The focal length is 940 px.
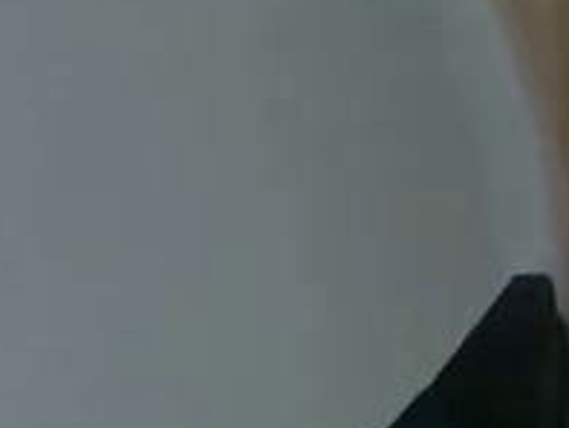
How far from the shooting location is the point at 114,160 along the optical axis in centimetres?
14.6

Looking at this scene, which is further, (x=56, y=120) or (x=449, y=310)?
(x=56, y=120)

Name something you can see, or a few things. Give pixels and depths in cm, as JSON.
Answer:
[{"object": "grey plate", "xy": [27, 70], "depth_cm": 14.8}]

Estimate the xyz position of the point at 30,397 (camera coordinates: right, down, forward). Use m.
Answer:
(-0.038, 0.029, 0.161)

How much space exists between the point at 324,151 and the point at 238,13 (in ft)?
0.073

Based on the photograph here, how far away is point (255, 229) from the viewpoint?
0.136 meters

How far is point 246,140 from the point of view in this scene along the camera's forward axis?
13.4 cm

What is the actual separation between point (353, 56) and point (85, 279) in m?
0.057

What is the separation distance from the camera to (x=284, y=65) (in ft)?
0.421

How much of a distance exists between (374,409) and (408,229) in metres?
0.026

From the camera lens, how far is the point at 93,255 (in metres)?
0.151

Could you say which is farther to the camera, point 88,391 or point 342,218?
point 88,391

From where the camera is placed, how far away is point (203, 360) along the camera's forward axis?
0.144 meters

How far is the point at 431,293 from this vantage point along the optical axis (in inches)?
4.79

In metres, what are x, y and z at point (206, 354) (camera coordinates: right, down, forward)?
(-0.011, 0.020, 0.144)

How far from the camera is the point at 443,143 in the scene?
11.7cm

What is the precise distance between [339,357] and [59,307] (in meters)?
0.048
